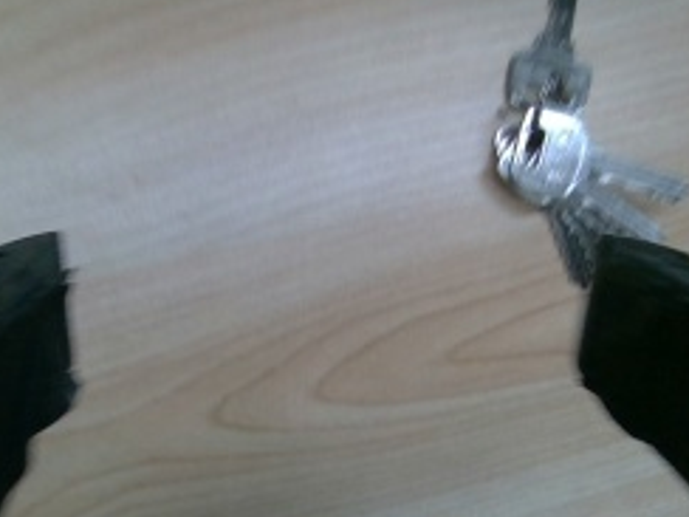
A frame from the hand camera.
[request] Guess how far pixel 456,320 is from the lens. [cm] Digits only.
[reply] 18.0
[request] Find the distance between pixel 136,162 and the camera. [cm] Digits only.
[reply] 16.6
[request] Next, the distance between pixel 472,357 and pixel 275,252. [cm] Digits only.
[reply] 6.3
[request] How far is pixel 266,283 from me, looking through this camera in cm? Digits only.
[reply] 16.9
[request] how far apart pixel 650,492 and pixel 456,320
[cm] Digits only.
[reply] 7.3
